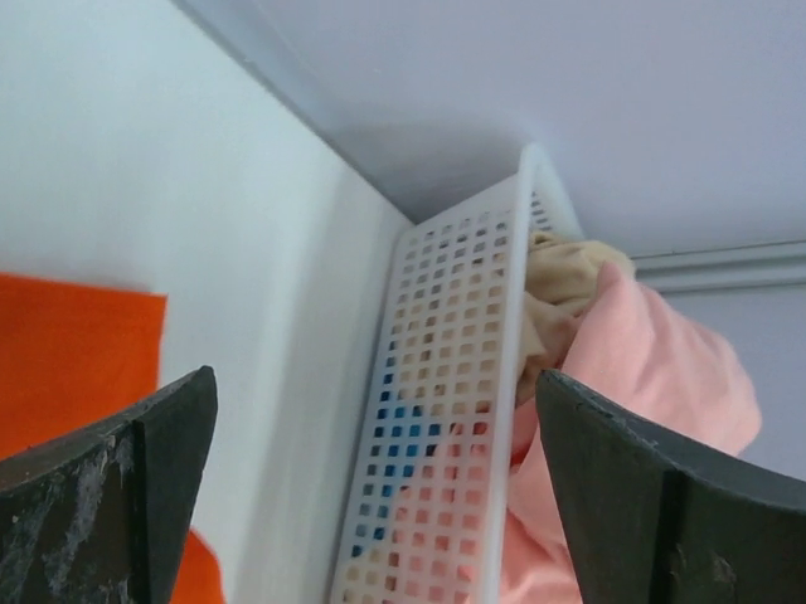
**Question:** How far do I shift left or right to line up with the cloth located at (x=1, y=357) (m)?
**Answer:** Best guess: 0.116 m left.

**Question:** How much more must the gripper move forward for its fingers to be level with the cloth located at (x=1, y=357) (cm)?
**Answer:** Approx. 1.5 cm.

